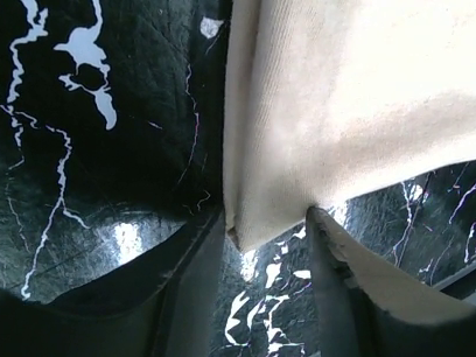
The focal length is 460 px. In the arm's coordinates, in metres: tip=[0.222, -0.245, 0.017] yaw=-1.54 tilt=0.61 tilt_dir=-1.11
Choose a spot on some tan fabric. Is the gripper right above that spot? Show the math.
Tan fabric: at (426, 21)
Where the gripper would land: (258, 216)
Offset right in the picture ≈ 0.069 m
Offset up in the picture ≈ 0.052 m
Picture right, in the arm's axes = (cos(yaw), sin(yaw)) = (cos(-1.54), sin(-1.54)) = (0.031, -1.000)
Picture up, in the arm's axes = (-sin(yaw), cos(yaw)) = (1.000, 0.031)
Move = offset right × picture right + offset up × picture up = 0.069 × (0.031, -1.000) + 0.052 × (1.000, 0.031) = (0.054, -0.067) m
Target = tip + move = (0.222, -0.245) + (0.054, -0.067) = (0.276, -0.312) m
Distance to move = √(0.054² + (-0.067)²) = 0.086 m
Lined up (within 0.02 m)? 0.086 ≥ 0.02, so no
